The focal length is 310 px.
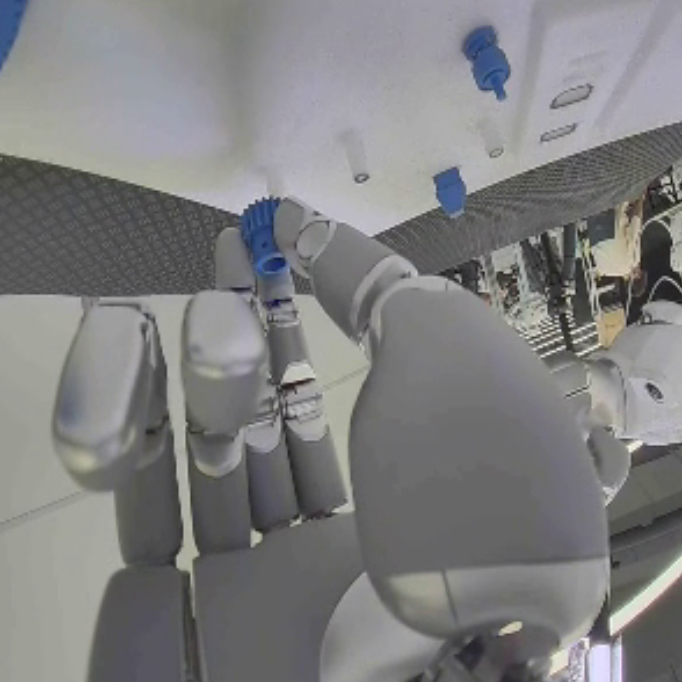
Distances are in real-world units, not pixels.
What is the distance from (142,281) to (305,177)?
15.0cm

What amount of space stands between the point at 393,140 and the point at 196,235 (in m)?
0.126

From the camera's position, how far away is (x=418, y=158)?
167mm

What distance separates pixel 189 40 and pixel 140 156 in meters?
0.049

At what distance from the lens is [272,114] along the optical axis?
0.105 m

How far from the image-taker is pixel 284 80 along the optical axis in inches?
3.60

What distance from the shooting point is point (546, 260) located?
0.663m

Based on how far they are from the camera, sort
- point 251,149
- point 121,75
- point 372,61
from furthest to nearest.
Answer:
point 251,149, point 372,61, point 121,75

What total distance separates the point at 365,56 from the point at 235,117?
4.9 centimetres

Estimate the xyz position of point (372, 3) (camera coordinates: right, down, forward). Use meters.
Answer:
(0.008, -0.078, 0.070)

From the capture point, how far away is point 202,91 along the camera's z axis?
0.276 ft

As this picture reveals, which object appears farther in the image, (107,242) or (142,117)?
(107,242)

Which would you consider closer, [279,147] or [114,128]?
[114,128]

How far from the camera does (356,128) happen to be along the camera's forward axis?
0.418 ft

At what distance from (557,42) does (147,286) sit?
0.286m

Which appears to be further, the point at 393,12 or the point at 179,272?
the point at 179,272

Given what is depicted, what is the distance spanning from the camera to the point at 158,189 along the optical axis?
0.397 feet

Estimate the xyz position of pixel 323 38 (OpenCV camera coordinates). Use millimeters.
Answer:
(-6, -74, 79)

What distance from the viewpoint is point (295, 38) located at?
77 mm

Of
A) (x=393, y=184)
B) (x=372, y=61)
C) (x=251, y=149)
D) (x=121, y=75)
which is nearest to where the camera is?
(x=121, y=75)

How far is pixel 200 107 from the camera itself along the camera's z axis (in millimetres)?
90

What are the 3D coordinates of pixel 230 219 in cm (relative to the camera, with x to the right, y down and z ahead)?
(-6.8, -5.9, 18.1)
